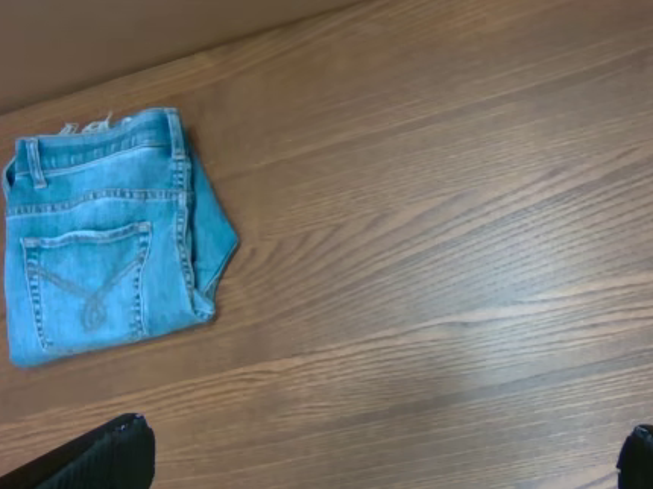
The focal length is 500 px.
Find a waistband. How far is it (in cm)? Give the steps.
Pixel: (46, 152)
Endpoints: (6, 166), (181, 130)
Size in pixels = sqrt((181 - 6)**2 + (166 - 130)**2) = 179 px
Physical size ~ 19.3 cm
Distance = focal length * physical size / size in pixels = 500 * 19.3 / 179 = 53.9 cm
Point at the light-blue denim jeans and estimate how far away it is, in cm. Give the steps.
Pixel: (120, 231)
Endpoints: (7, 255), (219, 205)
Size in pixels = sqrt((219 - 7)**2 + (255 - 205)**2) = 218 px
Physical size ~ 22.3 cm
Distance = focal length * physical size / size in pixels = 500 * 22.3 / 218 = 51.1 cm
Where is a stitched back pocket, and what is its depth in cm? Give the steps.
Pixel: (82, 265)
Endpoints: (85, 231), (102, 347)
Size in pixels = sqrt((102 - 85)**2 + (347 - 231)**2) = 117 px
Physical size ~ 11.8 cm
Distance = focal length * physical size / size in pixels = 500 * 11.8 / 117 = 50.4 cm
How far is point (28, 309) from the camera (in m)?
0.498
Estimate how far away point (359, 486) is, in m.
0.467
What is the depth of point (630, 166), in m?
0.486
